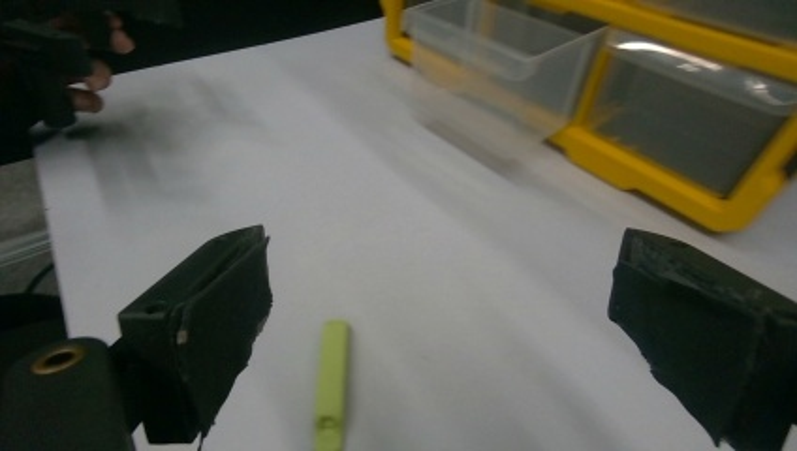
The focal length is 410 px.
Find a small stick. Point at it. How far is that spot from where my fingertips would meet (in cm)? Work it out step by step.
Where the fingertips would meet: at (430, 249), depth: about 11.2 cm
Small stick: at (331, 382), depth: about 19.5 cm
Forward = object depth - fingertip depth = 19.5 - 11.2 = 8.3 cm
Right of the fingertips: about -4.0 cm
Down from the fingertips: about 6.9 cm
Straight-line distance = sqrt(forward^2 + right^2 + down^2) = sqrt(8.3^2 + (-4.0)^2 + 6.9^2) = 11.5 cm
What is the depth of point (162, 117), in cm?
38.1
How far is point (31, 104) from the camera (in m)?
0.334
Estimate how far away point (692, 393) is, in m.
0.069
